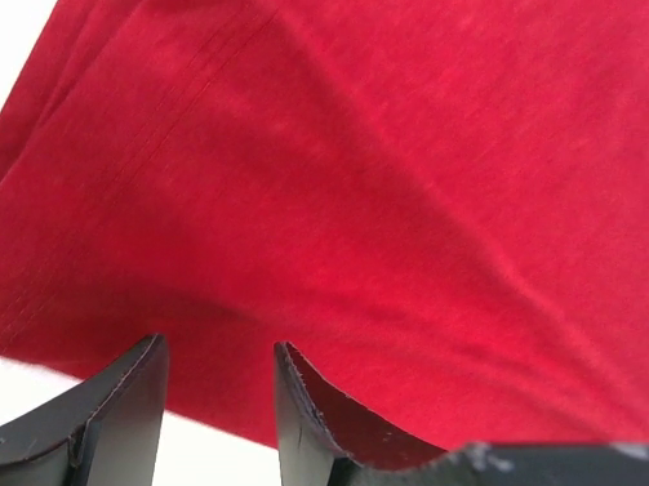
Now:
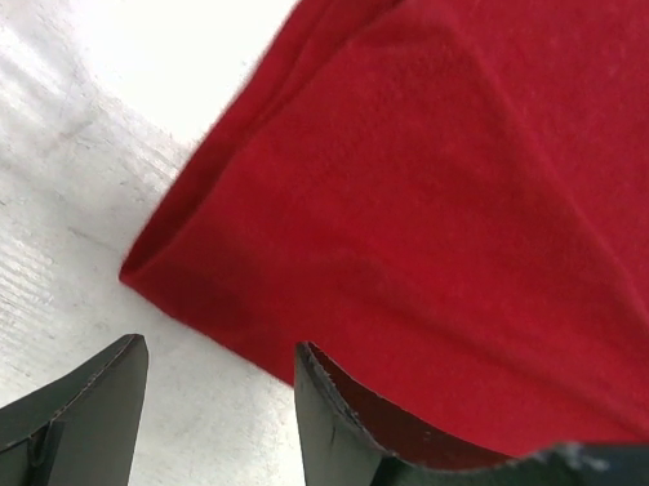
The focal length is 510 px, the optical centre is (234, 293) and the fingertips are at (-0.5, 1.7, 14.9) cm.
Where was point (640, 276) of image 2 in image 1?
[510, 240]
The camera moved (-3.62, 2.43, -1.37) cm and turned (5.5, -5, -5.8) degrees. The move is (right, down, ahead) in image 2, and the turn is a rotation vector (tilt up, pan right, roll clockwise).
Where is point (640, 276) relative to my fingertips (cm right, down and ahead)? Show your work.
Match in image 1: (510, 240)
Lens distortion: small
Without the rotation = (510, 240) rotated by (-5.5, 5, 5.8) degrees = (571, 319)
Parallax in x = 571 - 640 = -69 px
Pixels from centre = 571 - 234 = 337 px
Depth = (focal length * move right - pixels from centre * move ahead) / parallax = (510 * (-3.62) - 337 * (-1.37)) / (-69) = (-1846.2 - (-461.69)) / (-69) = -1384.51 / (-69) = 20.1 cm
Right of the camera: about 16.3 cm
Down from the camera: about -0.7 cm
From the fingertips = (right, down, depth) - fingertips = (16.3, -0.7, 20.1) - (-0.5, 1.7, 14.9) = (16.8, -2.4, 5.2) cm
Between the fingers? no
